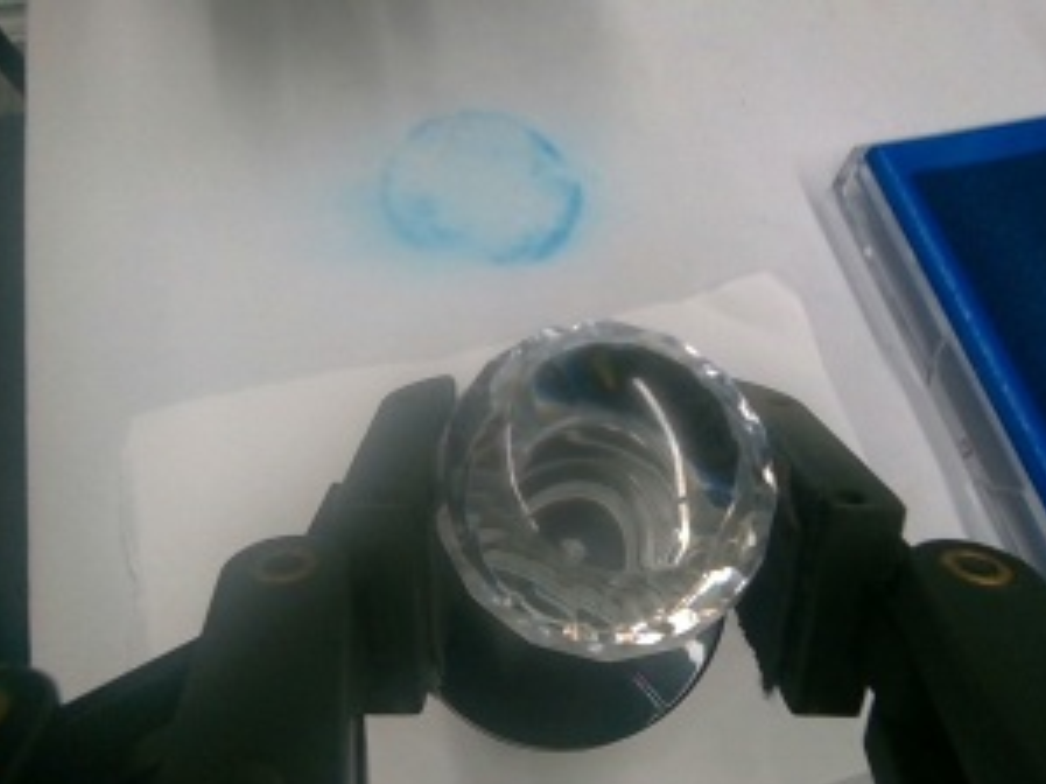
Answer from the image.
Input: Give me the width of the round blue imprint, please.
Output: 47 mm
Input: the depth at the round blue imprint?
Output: 184 mm
